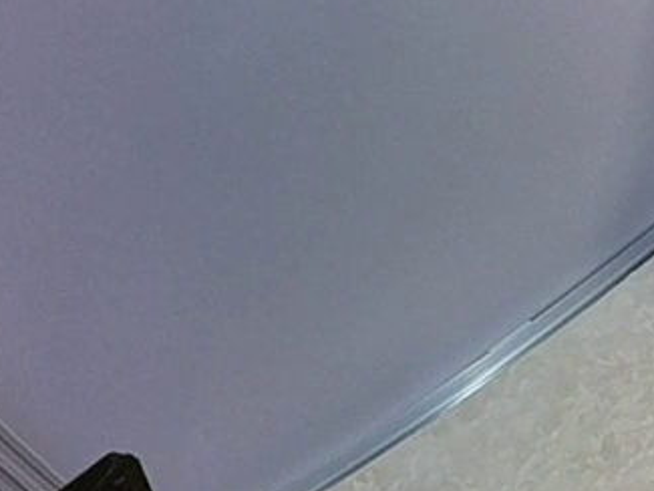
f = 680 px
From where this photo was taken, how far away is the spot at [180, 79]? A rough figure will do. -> Approximately 0.41 m.
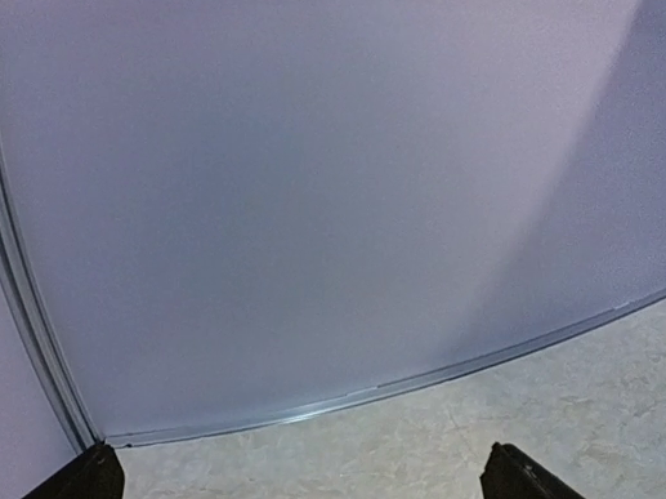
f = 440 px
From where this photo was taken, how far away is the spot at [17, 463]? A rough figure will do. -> Approximately 0.31 m.
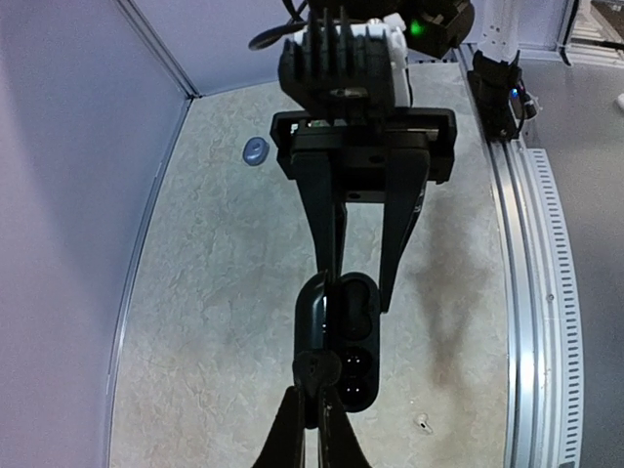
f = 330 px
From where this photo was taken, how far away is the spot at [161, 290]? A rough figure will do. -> Approximately 0.61 m.
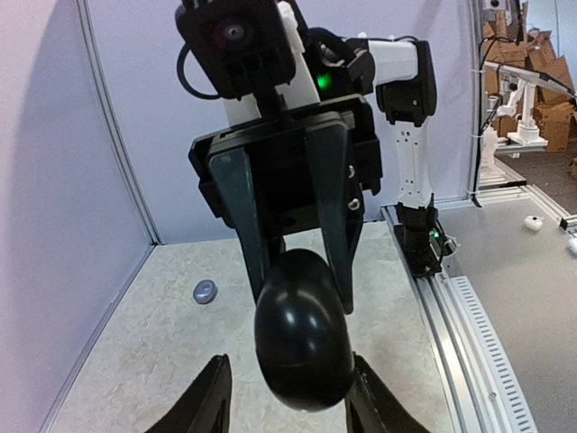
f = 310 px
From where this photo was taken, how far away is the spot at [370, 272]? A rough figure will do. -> Approximately 0.65 m.
